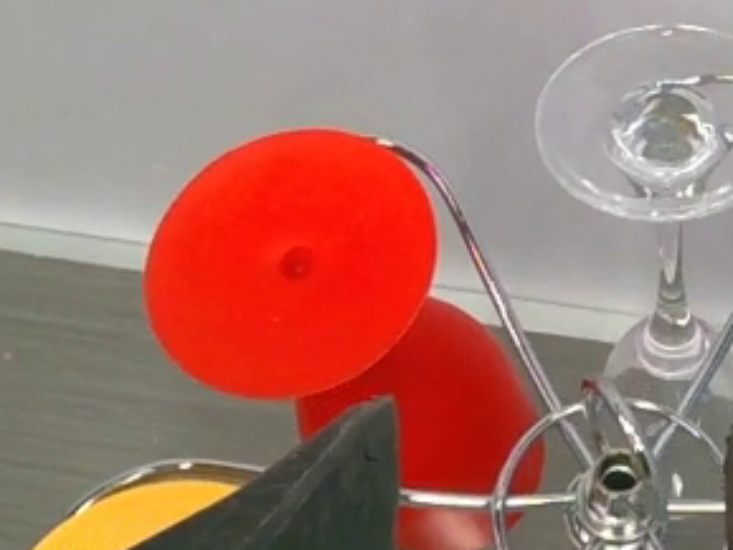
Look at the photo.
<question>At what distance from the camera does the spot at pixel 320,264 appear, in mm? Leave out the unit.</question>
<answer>282</answer>
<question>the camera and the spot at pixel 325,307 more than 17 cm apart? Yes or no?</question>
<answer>yes</answer>
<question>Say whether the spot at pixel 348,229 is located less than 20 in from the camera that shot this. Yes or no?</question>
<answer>yes</answer>
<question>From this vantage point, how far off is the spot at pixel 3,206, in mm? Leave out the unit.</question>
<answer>739</answer>
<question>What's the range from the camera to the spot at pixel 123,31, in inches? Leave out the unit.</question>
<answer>23</answer>
